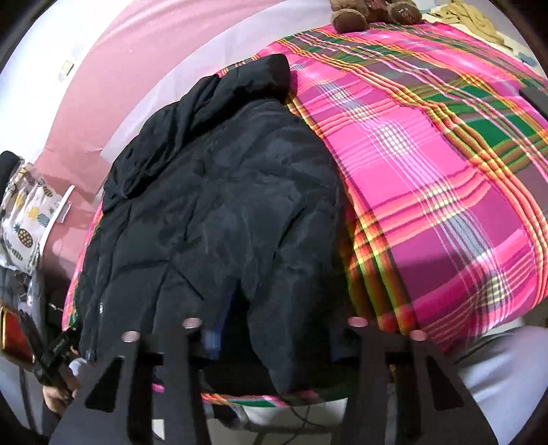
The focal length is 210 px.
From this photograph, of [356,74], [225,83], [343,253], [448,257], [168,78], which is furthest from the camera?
[168,78]

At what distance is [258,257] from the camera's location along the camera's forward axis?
0.358 ft

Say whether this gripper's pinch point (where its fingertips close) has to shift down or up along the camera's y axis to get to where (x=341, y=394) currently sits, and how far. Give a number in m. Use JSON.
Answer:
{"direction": "down", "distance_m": 0.064}

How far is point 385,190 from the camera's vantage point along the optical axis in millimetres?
125

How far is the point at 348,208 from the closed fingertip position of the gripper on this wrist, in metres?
0.071

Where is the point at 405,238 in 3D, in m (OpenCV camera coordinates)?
(0.076, 0.005, 0.103)

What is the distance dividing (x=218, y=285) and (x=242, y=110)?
0.762ft

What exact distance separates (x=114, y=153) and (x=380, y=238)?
1.335m

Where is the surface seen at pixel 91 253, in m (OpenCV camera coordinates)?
(-0.353, 0.046, 0.299)

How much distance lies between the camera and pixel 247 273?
111 millimetres

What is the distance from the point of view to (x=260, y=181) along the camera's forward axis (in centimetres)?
13.1

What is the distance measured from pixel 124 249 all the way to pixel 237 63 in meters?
0.856

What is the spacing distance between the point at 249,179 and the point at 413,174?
11.5 centimetres

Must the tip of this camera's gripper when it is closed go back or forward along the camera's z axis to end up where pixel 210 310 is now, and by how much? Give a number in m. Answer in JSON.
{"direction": "back", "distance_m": 0.042}

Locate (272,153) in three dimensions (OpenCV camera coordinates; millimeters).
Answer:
(0, -53, 140)

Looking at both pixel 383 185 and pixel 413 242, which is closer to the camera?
pixel 413 242

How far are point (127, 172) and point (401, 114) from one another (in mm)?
410

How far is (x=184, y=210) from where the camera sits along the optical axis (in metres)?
0.182

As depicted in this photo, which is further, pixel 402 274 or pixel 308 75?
pixel 308 75

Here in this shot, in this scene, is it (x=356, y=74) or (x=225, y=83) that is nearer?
(x=356, y=74)

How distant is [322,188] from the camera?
0.354 feet

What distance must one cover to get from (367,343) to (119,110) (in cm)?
122.3

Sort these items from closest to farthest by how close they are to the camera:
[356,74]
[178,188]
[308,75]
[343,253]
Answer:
[343,253] → [178,188] → [356,74] → [308,75]

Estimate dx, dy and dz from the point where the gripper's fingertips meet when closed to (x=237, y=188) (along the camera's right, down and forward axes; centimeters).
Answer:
(-2.5, -6.5, 1.3)

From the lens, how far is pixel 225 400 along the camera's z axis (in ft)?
0.391

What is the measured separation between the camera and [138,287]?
0.146 meters

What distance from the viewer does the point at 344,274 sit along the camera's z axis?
11.3 cm
